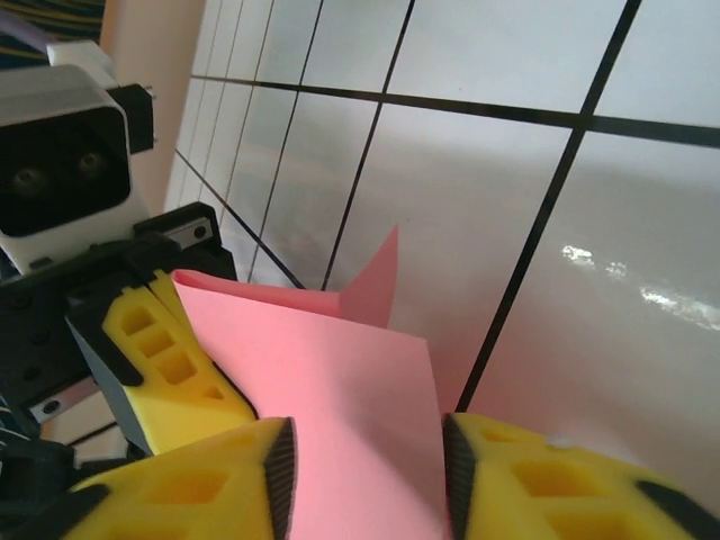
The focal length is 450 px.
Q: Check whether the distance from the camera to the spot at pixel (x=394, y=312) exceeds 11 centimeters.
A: yes
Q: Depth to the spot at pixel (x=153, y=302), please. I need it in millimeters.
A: Estimated at 153 millimeters.
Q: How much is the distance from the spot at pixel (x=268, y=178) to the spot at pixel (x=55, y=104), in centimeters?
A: Estimated: 17.0 centimeters.
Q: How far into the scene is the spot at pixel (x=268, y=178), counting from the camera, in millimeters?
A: Its depth is about 297 millimeters.
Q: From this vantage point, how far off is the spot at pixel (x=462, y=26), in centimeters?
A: 15.4 centimeters from the camera.
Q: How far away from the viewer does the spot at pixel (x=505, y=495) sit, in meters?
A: Roughly 0.059 meters.
